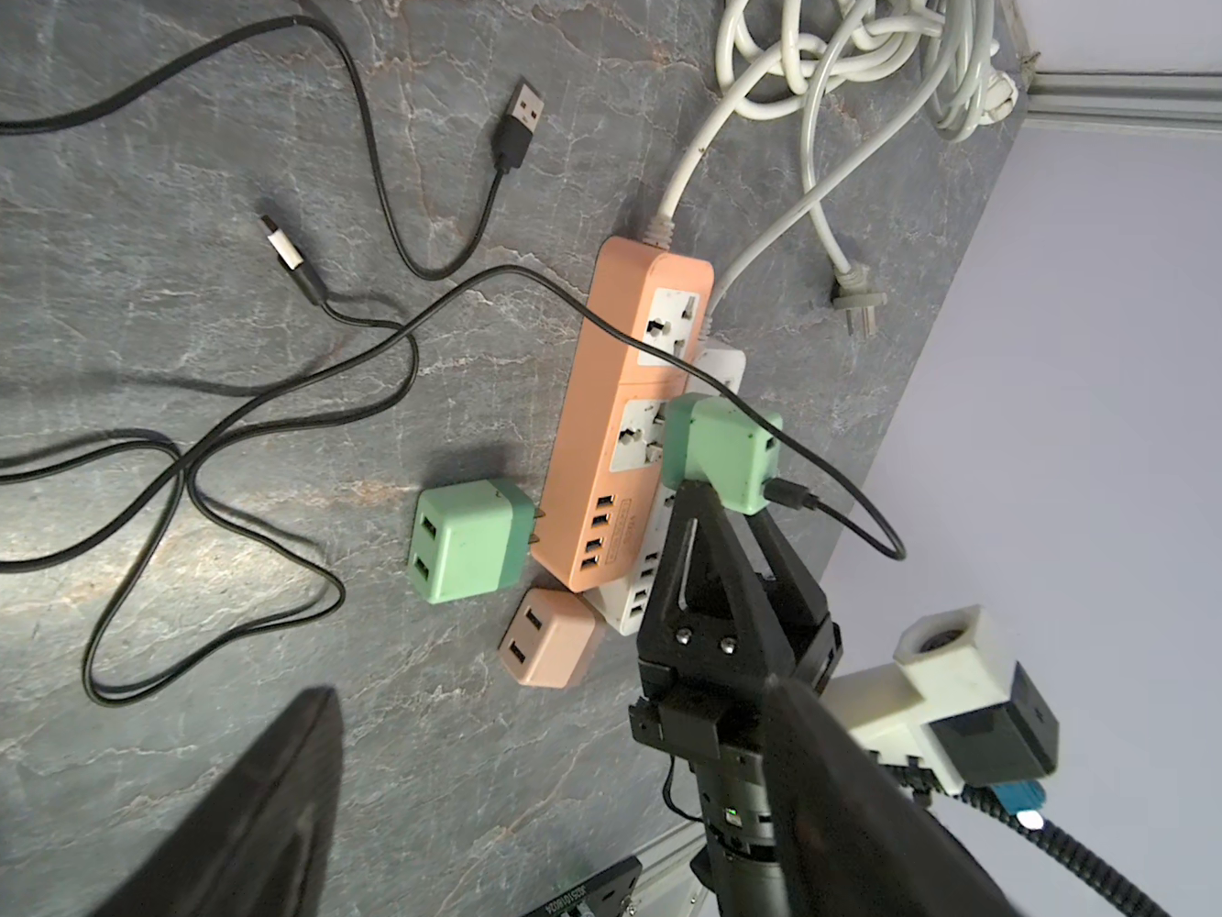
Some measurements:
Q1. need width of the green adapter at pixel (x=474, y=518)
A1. Roughly 2.1 inches.

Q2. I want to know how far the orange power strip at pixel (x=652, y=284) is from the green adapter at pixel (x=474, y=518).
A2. Just about 4.7 inches.

